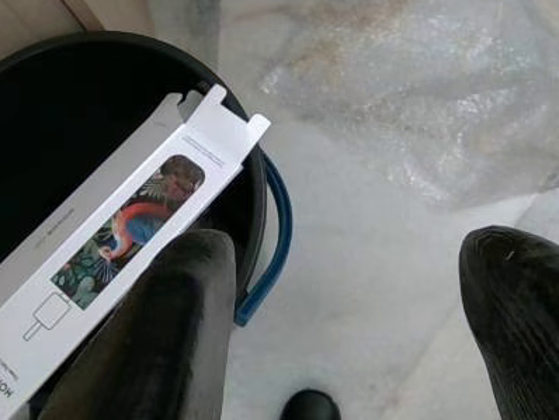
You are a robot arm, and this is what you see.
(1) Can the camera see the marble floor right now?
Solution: Yes.
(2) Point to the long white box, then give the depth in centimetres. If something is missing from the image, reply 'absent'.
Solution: 84,267, 42.8 centimetres
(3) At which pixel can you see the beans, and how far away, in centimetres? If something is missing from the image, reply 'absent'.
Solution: absent
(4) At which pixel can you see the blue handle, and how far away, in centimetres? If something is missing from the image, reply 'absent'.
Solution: 285,233, 49.8 centimetres
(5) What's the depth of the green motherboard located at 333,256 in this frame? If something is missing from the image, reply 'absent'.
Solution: absent
